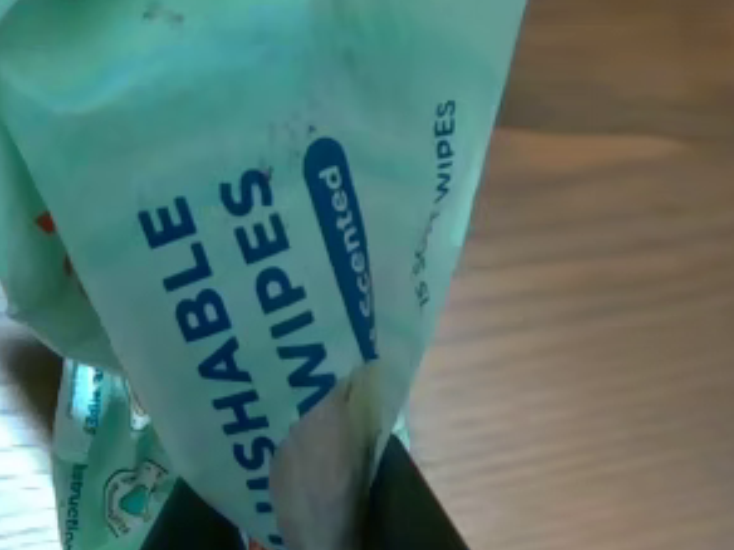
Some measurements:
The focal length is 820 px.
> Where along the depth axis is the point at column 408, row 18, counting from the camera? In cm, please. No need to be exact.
8 centimeters
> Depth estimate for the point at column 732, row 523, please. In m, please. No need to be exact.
0.17 meters
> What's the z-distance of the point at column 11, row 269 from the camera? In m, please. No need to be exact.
0.07 meters
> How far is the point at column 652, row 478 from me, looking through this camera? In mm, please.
154 millimeters
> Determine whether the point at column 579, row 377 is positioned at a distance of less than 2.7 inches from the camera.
no
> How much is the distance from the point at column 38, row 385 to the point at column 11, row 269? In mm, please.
41 millimeters
